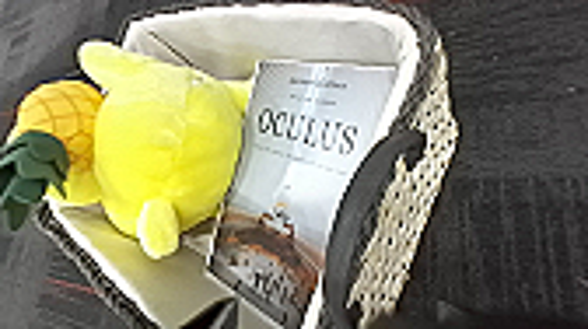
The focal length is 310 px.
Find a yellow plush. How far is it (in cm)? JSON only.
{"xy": [169, 117], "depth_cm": 29.2}
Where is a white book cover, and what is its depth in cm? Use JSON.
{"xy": [316, 110], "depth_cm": 29.3}
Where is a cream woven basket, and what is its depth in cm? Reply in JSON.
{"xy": [225, 36], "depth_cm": 33.5}
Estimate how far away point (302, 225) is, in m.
0.294
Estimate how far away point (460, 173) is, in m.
0.319
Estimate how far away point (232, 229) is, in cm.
35.2
